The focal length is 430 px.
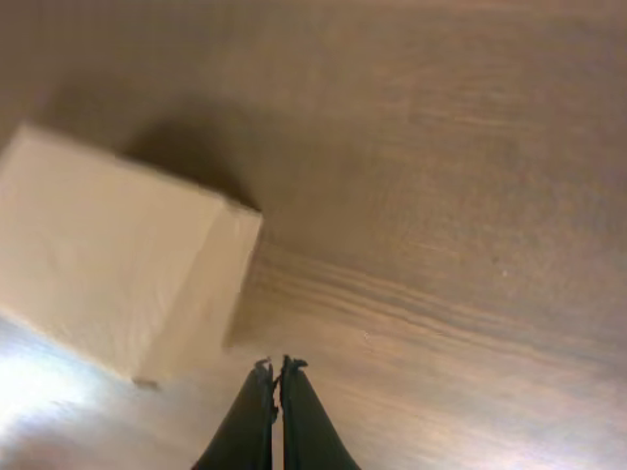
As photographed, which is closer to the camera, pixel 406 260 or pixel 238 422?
pixel 238 422

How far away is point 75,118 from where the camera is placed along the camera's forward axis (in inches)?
17.57

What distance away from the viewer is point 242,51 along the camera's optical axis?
0.410 metres

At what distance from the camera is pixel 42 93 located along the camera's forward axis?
0.458m

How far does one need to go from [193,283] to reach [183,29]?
282mm

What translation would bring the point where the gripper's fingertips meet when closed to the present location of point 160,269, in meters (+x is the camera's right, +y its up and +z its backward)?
(-0.099, 0.010, -0.194)

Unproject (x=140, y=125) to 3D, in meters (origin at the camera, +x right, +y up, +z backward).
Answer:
(-0.181, 0.114, -0.429)

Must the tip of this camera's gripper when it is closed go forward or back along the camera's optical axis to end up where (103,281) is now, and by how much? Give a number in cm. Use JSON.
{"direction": "forward", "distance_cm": 19.4}

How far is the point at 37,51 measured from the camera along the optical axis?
46.3 centimetres

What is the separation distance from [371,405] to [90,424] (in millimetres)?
290

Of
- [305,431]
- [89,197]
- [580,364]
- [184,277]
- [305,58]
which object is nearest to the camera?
[305,431]

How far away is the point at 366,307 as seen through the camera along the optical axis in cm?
37.3

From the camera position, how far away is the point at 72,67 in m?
0.451

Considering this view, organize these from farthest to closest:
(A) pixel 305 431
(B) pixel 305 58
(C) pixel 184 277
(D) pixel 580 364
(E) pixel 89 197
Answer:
(B) pixel 305 58 > (D) pixel 580 364 > (E) pixel 89 197 > (C) pixel 184 277 > (A) pixel 305 431

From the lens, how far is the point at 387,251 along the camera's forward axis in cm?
37.2

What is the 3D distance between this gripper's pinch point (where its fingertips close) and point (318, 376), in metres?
0.297

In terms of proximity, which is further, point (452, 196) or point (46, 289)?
point (452, 196)

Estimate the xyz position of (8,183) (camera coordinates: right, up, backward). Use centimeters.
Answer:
(-24.4, 4.1, -31.8)

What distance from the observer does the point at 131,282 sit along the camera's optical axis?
0.287 metres

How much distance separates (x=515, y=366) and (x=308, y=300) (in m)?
0.173

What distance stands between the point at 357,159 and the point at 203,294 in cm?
17.8

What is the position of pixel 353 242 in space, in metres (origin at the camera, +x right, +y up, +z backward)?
(0.034, -0.006, -0.378)

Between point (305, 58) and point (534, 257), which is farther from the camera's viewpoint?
point (305, 58)

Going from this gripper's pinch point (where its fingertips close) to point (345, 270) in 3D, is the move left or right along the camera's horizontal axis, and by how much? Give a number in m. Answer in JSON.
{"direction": "right", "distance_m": 0.035}

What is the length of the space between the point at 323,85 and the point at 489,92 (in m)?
0.141

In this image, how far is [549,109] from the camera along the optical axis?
0.353 m

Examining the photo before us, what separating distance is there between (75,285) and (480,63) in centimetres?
36.6
